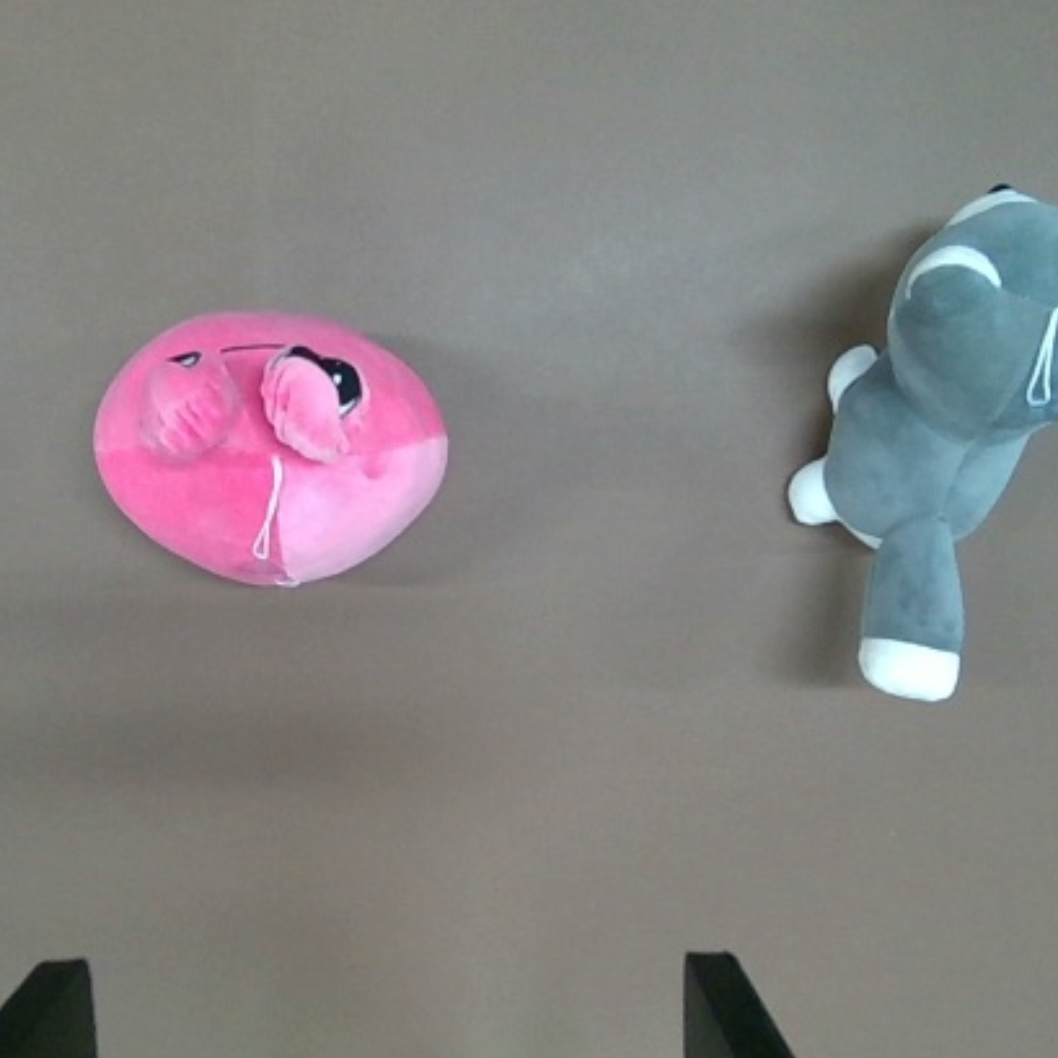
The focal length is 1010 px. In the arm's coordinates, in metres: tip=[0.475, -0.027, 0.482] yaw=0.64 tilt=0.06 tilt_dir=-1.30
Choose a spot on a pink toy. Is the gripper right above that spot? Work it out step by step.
Pink toy: at (270, 443)
Spot straight below the gripper: (449, 569)
Error right in the picture ≈ -0.081 m
Error up in the picture ≈ 0.083 m
Picture right, in the arm's axes = (cos(yaw), sin(yaw)) = (cos(0.64), sin(0.64)) = (0.802, 0.597)
Picture up, in the arm's axes = (-sin(yaw), cos(yaw)) = (-0.597, 0.802)
Move = error right × picture right + error up × picture up = -0.081 × (0.802, 0.597) + 0.083 × (-0.597, 0.802) = (-0.115, 0.018) m
New position = tip + move = (0.475, -0.027) + (-0.115, 0.018) = (0.360, -0.009) m
Length of the move = √((-0.115)² + 0.018²) = 0.116 m
Lined up (within 0.02 m)? 0.116 ≥ 0.02, so no
